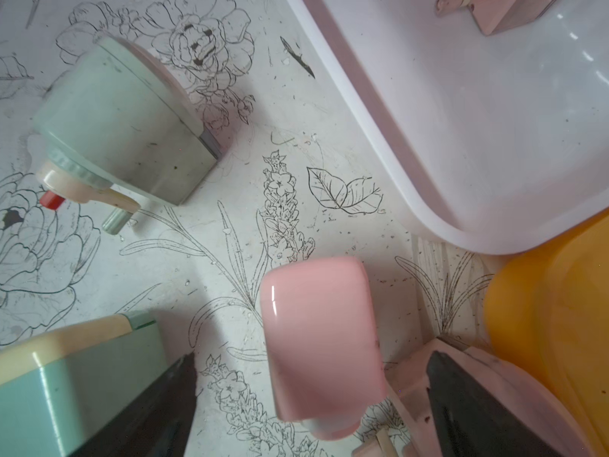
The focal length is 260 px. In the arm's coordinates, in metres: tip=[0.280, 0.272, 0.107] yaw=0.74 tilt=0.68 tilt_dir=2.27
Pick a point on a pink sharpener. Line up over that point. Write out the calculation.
Pink sharpener: at (323, 346)
Spot straight below the gripper: (313, 354)
Offset right in the image ≈ 0.005 m
Offset up in the image ≈ 0.002 m
Image right, in the arm's axes = (cos(yaw), sin(yaw)) = (cos(0.74), sin(0.74)) = (0.738, 0.674)
Image up, in the arm's axes = (-sin(yaw), cos(yaw)) = (-0.674, 0.738)
Move = offset right * image right + offset up * image up = 0.005 * (0.738, 0.674) + 0.002 * (-0.674, 0.738) = (0.002, 0.005) m
Goal = tip + move = (0.280, 0.272) + (0.002, 0.005) = (0.282, 0.277) m
Length of the move = sqrt(0.002^2 + 0.005^2) = 0.005 m
Already lined up (within 0.02 m)? 0.005 < 0.02, so yes
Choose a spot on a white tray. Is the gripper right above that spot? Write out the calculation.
White tray: at (521, 126)
Spot straight below the gripper: (313, 354)
Offset right in the image ≈ 0.178 m
Offset up in the image ≈ 0.153 m
Image right, in the arm's axes = (cos(yaw), sin(yaw)) = (cos(0.74), sin(0.74)) = (0.738, 0.674)
Image up, in the arm's axes = (-sin(yaw), cos(yaw)) = (-0.674, 0.738)
Move = offset right * image right + offset up * image up = 0.178 * (0.738, 0.674) + 0.153 * (-0.674, 0.738) = (0.028, 0.233) m
Goal = tip + move = (0.280, 0.272) + (0.028, 0.233) = (0.308, 0.505) m
Length of the move = sqrt(0.028^2 + 0.233^2) = 0.235 m
Lined up (within 0.02 m)? 0.235 >= 0.02, so no
